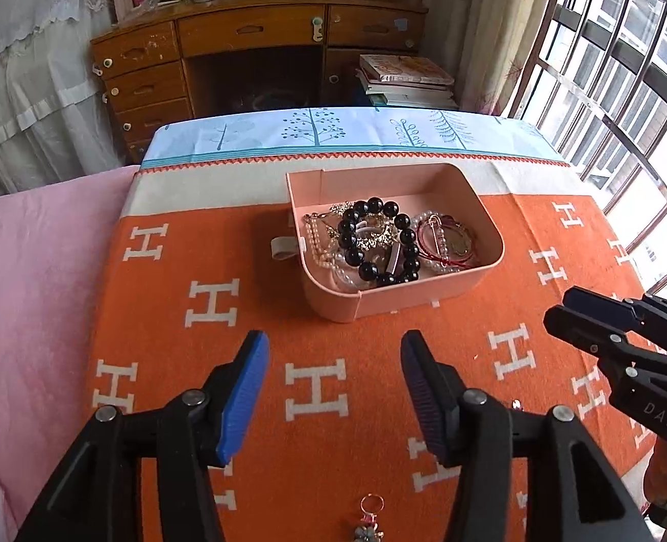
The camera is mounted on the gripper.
Question: From this vantage point, how far off is point (453, 34)?
(1) 2653 millimeters (2) 1387 millimeters (3) 379 millimeters (4) 726 millimeters
Answer: (4) 726 millimeters

Question: Where along the depth axis is point (269, 331), counting from the camera?
(1) 248 millimeters (2) 953 millimeters (3) 388 millimeters (4) 608 millimeters
Answer: (1) 248 millimeters

Question: Between point (417, 120) and point (347, 20), how far is it?
(1) 1339 millimeters (2) 689 millimeters
Answer: (2) 689 millimeters

Question: Estimate the distance from the camera to point (347, 20).
(1) 779 millimeters (2) 1274 millimeters
Answer: (1) 779 millimeters

Question: which of point (486, 410) and point (417, 120) does the camera see from farther away
(1) point (486, 410) (2) point (417, 120)
Answer: (2) point (417, 120)

Question: Tell me if point (325, 315) is beyond 130 millimeters from the camera.
(1) No (2) Yes
Answer: (2) Yes

